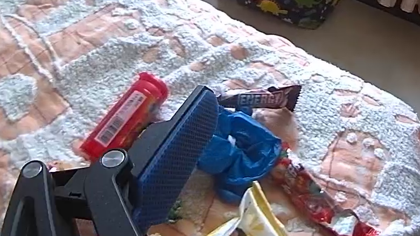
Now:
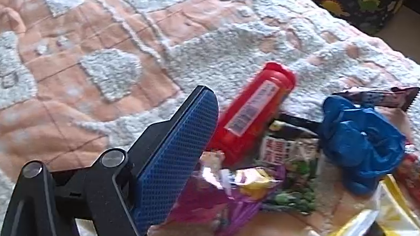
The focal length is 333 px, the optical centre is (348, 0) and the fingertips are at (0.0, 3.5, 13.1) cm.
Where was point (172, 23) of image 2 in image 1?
[65, 44]
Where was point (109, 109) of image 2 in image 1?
[11, 129]
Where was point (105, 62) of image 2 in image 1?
[10, 87]
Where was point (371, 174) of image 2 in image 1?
[240, 181]
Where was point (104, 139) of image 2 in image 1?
[7, 156]
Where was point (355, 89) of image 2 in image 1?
[231, 92]
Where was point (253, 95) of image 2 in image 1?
[122, 106]
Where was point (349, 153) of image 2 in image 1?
[207, 161]
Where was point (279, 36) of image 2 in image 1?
[163, 45]
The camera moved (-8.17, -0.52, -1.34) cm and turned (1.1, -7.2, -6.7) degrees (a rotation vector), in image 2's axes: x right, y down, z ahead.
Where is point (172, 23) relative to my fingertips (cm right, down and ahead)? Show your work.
In image 1: (65, 44)
Lens distortion: too large to triangulate
Depth by eye ≈ 27.8 cm
Right of the camera ≈ -16.4 cm
Down from the camera ≈ 2.1 cm
Offset = (right, down, depth) − fingertips = (-16.4, 2.1, 27.8) − (0.0, 3.5, 13.1) = (-16.4, -1.4, 14.7) cm
Between the fingers? no
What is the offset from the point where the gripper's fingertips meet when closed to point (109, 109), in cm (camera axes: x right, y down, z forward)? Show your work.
In image 1: (11, 129)
Lens distortion: too large to triangulate
Depth by eye ≈ 18.2 cm
Right of the camera ≈ -17.0 cm
Down from the camera ≈ 7.8 cm
Offset = (right, down, depth) − fingertips = (-17.0, 7.8, 18.2) − (0.0, 3.5, 13.1) = (-17.0, 4.3, 5.1) cm
Between the fingers? no
